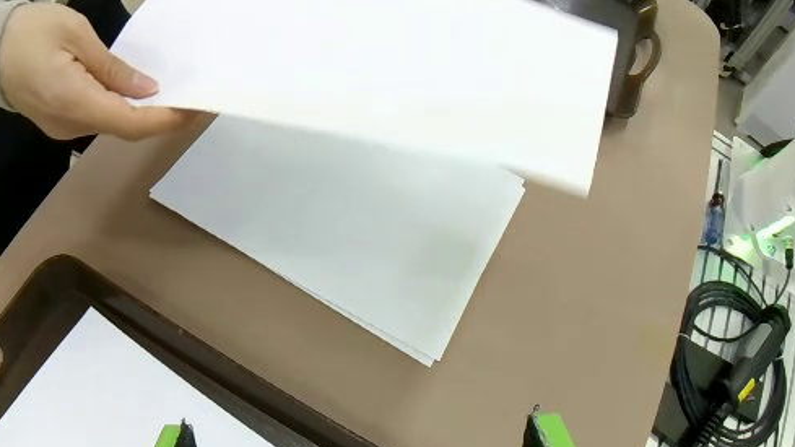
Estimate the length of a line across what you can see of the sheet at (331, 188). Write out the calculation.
Actual span: about 29.4 cm
Edges: (215, 120), (481, 275)
Span in the image = sqrt((481 - 215)^2 + (275 - 120)^2) = 308 px
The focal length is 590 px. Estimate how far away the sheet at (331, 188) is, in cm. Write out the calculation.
Distance from the camera = focal length * actual span / span in the image = 590 * 29.4 / 308 = 56.3 cm
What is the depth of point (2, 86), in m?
0.313
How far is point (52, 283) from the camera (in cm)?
45.7
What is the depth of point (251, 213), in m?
0.521
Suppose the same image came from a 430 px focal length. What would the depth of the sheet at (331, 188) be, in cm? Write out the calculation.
Distance from the camera = focal length * actual span / span in the image = 430 * 29.4 / 308 = 41.0 cm
